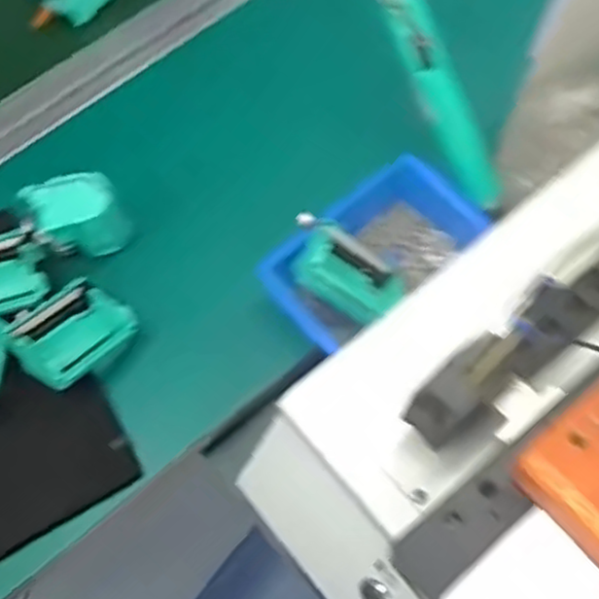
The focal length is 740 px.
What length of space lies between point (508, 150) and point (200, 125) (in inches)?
10.16

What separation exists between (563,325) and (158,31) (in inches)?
18.29

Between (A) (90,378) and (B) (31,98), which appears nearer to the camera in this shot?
(A) (90,378)

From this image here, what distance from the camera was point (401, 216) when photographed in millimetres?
555

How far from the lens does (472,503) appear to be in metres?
0.31

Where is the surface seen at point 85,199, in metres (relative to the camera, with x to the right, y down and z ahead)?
(-0.149, -0.069, 0.525)

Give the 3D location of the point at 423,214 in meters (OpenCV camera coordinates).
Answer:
(0.093, -0.063, 0.559)

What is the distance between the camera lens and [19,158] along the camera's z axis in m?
0.64

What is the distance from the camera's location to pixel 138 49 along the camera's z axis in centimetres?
67.5

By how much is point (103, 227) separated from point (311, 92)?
21.4 centimetres

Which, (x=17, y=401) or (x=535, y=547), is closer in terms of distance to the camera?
(x=535, y=547)

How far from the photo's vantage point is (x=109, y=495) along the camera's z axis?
1.659 ft

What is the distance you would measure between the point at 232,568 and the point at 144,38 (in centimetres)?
46.3

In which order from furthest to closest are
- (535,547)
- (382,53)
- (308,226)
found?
(382,53) → (308,226) → (535,547)

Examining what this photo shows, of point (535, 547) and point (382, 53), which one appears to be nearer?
point (535, 547)

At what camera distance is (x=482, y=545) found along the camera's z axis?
0.30m

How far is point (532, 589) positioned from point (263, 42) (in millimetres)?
529

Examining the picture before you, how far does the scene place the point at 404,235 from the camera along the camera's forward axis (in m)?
0.56

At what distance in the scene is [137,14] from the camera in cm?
69.5

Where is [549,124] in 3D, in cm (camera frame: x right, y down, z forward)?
(18.5, -12.8, 55.2)

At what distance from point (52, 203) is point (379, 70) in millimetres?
299

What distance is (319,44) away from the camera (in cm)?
66.2

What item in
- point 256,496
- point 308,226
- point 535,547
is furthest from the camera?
point 308,226
